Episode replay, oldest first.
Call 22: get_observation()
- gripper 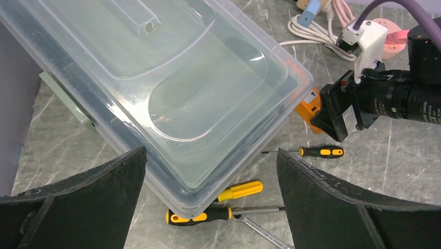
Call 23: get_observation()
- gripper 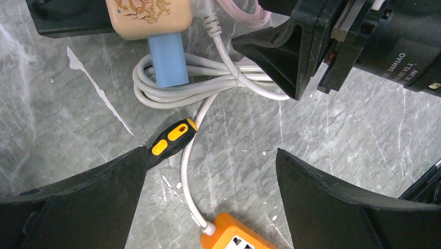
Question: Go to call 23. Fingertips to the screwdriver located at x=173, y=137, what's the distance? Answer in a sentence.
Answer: Distance is 3.2in.

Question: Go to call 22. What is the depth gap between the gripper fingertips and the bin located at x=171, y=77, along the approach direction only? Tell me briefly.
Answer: 3.4in in the pointing direction.

